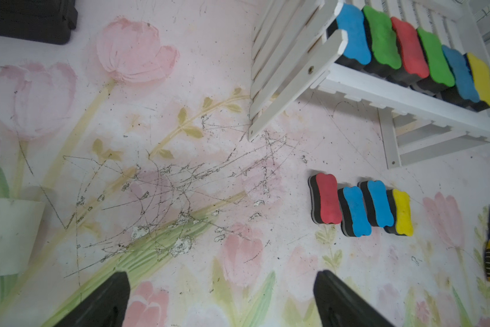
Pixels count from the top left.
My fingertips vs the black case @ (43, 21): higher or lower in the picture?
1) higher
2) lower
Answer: 2
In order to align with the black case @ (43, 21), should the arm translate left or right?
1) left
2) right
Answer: 1
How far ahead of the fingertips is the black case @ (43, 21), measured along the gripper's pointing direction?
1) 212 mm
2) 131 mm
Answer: 1
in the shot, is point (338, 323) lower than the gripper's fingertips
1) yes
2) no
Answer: 1
